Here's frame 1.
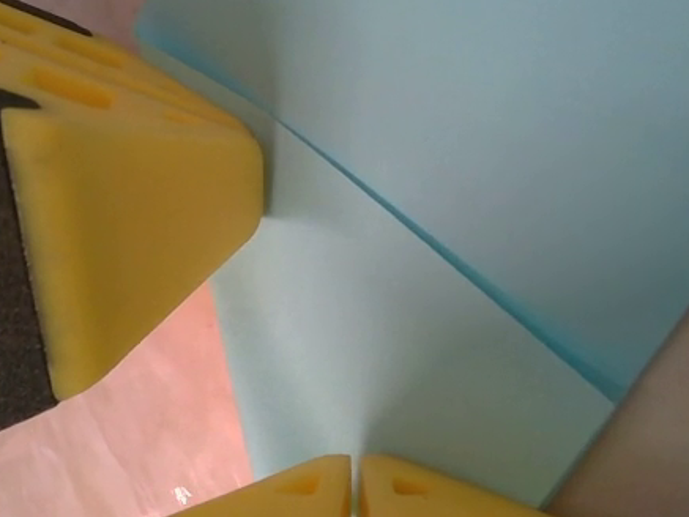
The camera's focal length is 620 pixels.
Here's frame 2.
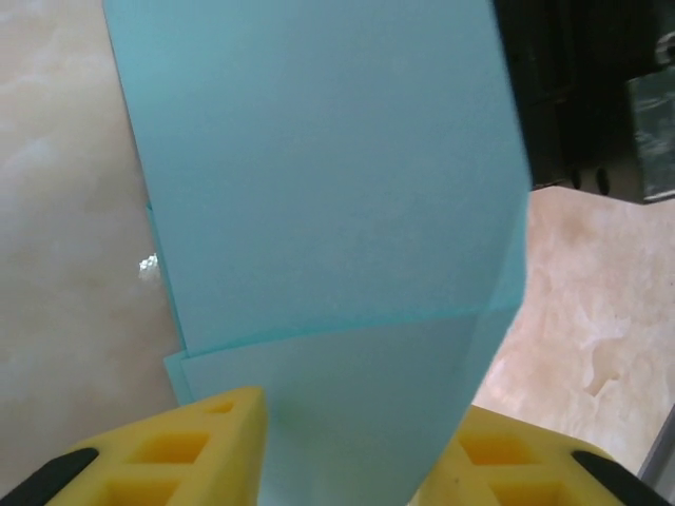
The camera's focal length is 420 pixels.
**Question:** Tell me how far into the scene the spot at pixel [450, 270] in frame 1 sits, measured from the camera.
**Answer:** 7.9 cm.

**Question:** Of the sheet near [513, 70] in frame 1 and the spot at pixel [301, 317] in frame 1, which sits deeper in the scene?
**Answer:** The spot at pixel [301, 317] in frame 1.

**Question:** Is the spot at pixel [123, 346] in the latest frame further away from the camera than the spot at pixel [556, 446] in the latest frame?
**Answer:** Yes.

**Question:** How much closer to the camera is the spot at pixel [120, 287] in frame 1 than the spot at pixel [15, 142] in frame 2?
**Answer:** 2.7 cm.

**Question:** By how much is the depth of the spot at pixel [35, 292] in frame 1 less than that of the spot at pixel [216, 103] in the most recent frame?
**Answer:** 3.8 cm.

